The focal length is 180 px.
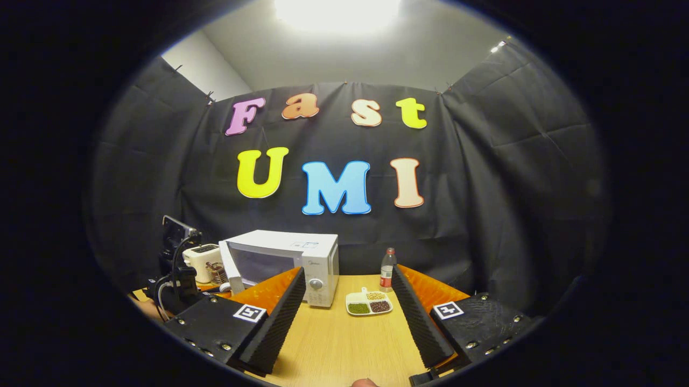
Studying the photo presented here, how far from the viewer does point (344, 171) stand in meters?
0.85

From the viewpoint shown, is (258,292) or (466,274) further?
(466,274)

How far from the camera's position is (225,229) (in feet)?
2.56

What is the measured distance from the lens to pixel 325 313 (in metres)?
0.43

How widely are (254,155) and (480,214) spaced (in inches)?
48.74

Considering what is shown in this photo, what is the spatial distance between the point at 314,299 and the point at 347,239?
402 millimetres

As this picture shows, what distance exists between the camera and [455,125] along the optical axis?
2.748 ft

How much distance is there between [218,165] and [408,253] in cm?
121.3

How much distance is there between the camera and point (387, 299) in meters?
0.49

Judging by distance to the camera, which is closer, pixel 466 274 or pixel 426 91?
pixel 466 274

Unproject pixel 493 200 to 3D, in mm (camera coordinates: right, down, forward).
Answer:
(698, 18, 596)

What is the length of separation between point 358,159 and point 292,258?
2.008 feet

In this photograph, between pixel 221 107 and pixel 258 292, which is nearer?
pixel 258 292

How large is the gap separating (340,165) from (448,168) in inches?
23.92

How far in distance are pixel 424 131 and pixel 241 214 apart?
1.17 meters

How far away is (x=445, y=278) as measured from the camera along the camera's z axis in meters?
0.73

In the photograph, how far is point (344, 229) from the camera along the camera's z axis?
82.3 centimetres

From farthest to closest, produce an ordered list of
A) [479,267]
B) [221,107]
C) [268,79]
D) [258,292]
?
[268,79] → [221,107] → [479,267] → [258,292]

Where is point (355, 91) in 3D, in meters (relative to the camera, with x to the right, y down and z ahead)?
(0.061, -0.779, 0.916)

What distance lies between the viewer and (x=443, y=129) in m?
0.88

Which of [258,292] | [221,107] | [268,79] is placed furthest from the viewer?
[268,79]

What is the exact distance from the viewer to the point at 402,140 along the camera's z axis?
0.88 meters

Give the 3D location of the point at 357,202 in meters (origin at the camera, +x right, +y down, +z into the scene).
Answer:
(0.057, 0.027, 0.836)
